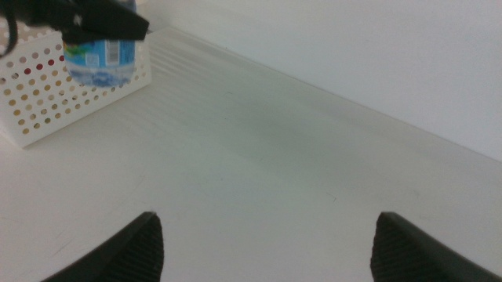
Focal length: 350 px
Q: how do i move the hand so it points straight at the bottle at (102, 58), left/right and up/down
A: Shift 5.4 in left and 1.2 in up.
